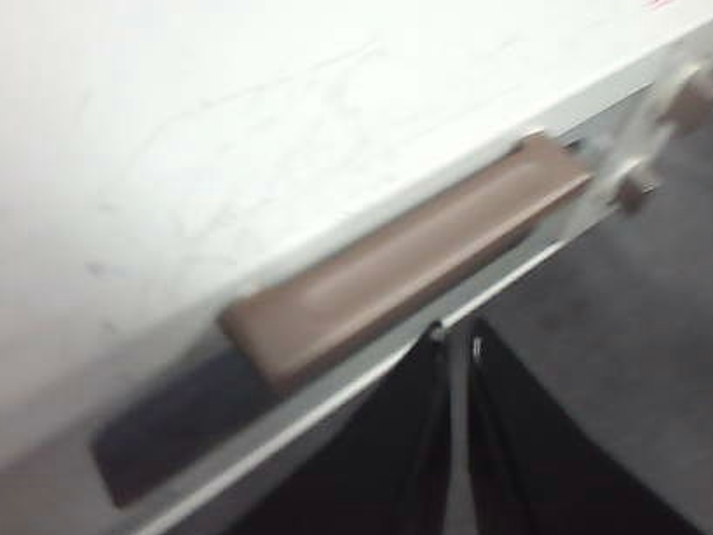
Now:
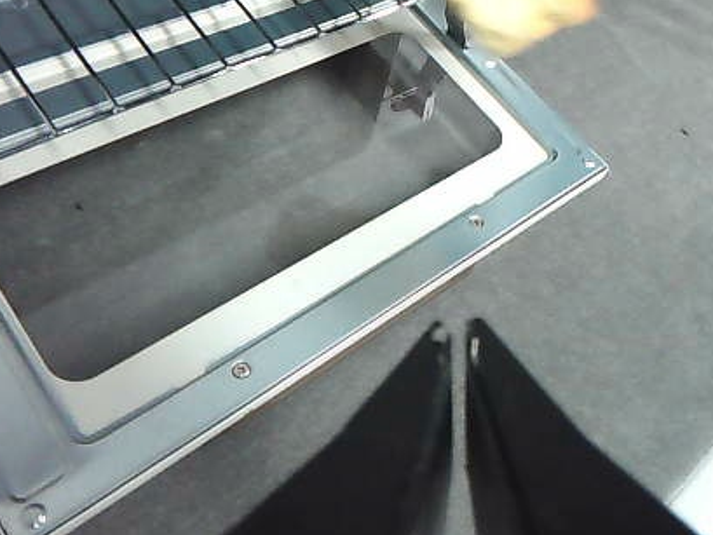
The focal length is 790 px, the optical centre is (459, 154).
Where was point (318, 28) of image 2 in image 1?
hidden
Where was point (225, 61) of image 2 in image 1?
hidden
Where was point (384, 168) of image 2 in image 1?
hidden
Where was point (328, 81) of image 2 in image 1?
hidden
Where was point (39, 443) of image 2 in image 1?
out of view
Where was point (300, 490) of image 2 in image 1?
on the gripper
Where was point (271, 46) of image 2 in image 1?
hidden
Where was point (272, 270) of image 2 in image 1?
out of view
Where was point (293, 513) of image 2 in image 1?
on the gripper
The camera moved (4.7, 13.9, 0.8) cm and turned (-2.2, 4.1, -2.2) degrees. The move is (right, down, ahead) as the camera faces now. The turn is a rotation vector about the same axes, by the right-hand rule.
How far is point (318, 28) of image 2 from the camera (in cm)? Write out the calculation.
In image 1: hidden, so can't triangulate
Estimated depth ~ 40.7 cm
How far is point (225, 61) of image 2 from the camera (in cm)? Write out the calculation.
In image 1: hidden, so can't triangulate
Estimated depth ~ 37.3 cm
